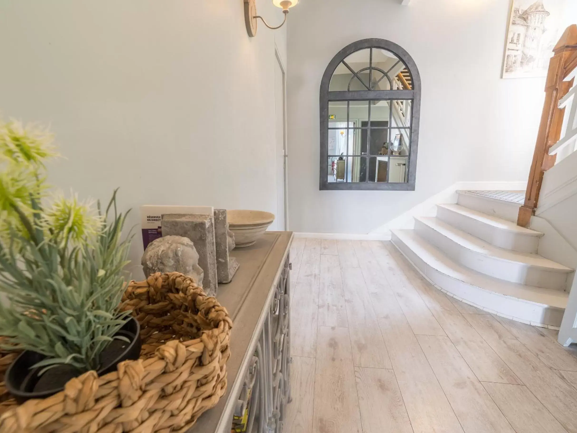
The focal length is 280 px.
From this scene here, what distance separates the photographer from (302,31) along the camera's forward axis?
3401 millimetres

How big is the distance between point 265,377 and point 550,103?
9.70ft

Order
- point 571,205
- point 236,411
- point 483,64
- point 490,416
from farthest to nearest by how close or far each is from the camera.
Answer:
point 483,64 → point 571,205 → point 490,416 → point 236,411

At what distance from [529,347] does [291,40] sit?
3.68 m

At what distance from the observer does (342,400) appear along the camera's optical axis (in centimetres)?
131

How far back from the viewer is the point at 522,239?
2341mm

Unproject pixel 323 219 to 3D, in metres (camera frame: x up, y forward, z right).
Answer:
(-0.04, 3.82, 0.47)

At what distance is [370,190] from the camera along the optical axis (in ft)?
11.9

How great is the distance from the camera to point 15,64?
0.34m

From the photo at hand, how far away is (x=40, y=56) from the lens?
37 cm

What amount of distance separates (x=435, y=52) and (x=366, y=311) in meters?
3.13

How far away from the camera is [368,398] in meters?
1.32

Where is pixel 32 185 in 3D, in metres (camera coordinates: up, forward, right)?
(0.02, 0.21, -0.20)

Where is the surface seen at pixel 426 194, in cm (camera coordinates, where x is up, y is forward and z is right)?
(28, 360, 174)

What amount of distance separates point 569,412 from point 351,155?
112 inches

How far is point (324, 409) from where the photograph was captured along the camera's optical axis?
126 cm

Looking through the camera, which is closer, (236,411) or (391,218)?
(236,411)

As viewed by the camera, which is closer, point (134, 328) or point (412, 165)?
point (134, 328)

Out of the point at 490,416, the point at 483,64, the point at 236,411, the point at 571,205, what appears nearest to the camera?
the point at 236,411

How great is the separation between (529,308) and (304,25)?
357 centimetres

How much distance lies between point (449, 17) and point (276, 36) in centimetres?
213

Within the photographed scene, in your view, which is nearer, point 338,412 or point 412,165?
point 338,412

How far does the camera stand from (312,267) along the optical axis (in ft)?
9.36
